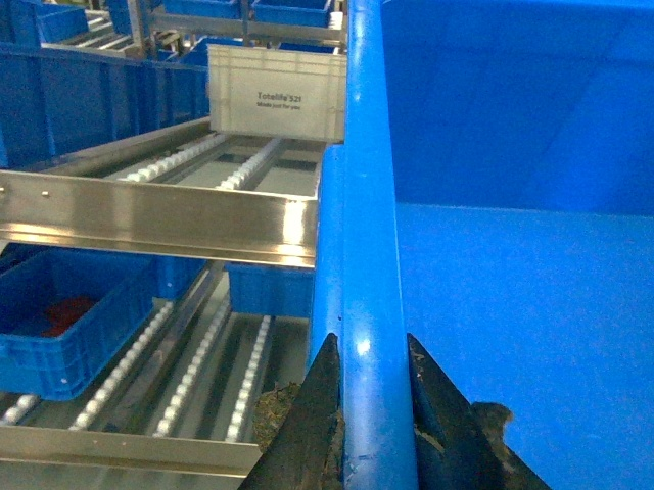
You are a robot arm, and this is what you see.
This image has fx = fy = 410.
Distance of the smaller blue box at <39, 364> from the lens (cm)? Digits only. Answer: 83.9
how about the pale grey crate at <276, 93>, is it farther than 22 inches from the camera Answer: yes
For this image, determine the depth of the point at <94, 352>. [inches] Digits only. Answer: 36.7
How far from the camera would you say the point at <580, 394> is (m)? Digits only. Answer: 0.243
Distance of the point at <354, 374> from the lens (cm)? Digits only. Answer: 8.2
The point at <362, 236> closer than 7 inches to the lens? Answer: yes
